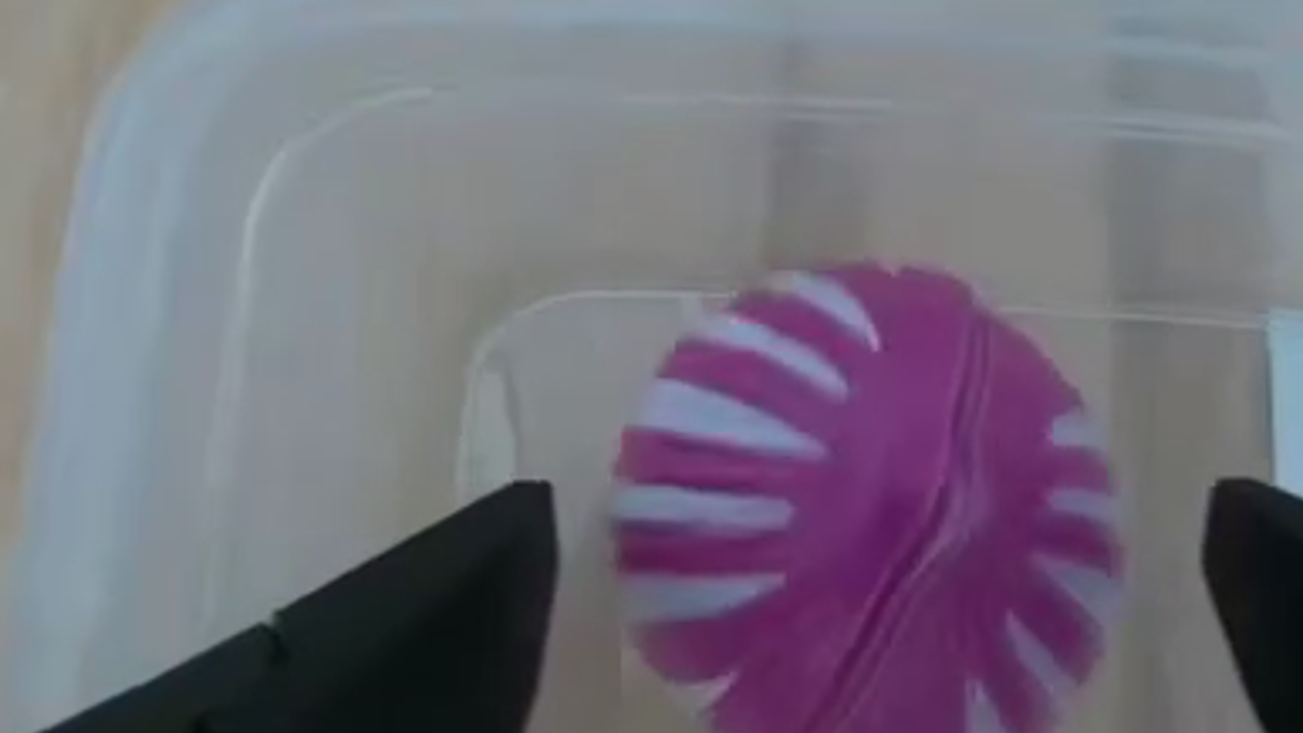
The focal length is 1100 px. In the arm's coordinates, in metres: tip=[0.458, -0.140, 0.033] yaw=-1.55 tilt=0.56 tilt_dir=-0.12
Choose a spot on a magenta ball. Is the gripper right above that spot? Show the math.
Magenta ball: pixel (865, 572)
Going straight down, the gripper lands at: (893, 539)
Gap right in the image ≈ -0.003 m
Gap up in the image ≈ -0.004 m
Image right, in the arm's axes = (cos(yaw), sin(yaw)) = (cos(-1.55), sin(-1.55)) = (0.021, -1.000)
Image up, in the arm's axes = (-sin(yaw), cos(yaw)) = (1.000, 0.021)
Move = gap right × image right + gap up × image up = -0.003 × (0.021, -1.000) + (-0.004) × (1.000, 0.021) = (-0.004, 0.003) m
Target = tip + move = (0.458, -0.140) + (-0.004, 0.003) = (0.454, -0.137) m
Distance to move = √((-0.004)² + 0.003²) = 0.005 m
Lined up (within 0.02 m)? 0.005 < 0.02, so yes
